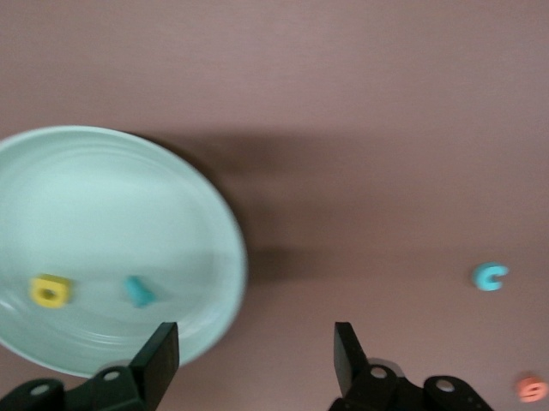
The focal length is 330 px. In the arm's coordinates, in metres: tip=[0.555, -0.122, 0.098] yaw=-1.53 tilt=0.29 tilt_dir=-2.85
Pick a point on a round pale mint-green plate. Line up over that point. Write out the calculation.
Round pale mint-green plate: at (104, 207)
Going straight down, the gripper lands at: (253, 241)
Error right in the picture ≈ -0.108 m
Error up in the picture ≈ 0.034 m
Picture right, in the arm's axes = (cos(yaw), sin(yaw)) = (cos(-1.53), sin(-1.53)) = (0.041, -0.999)
Picture up, in the arm's axes = (-sin(yaw), cos(yaw)) = (0.999, 0.041)
Move = error right × picture right + error up × picture up = -0.108 × (0.041, -0.999) + 0.034 × (0.999, 0.041) = (0.030, 0.109) m
Goal = tip + move = (0.555, -0.122) + (0.030, 0.109) = (0.585, -0.013) m
Length of the move = √(0.030² + 0.109²) = 0.113 m
Lined up already (within 0.02 m)? 0.113 ≥ 0.02, so no
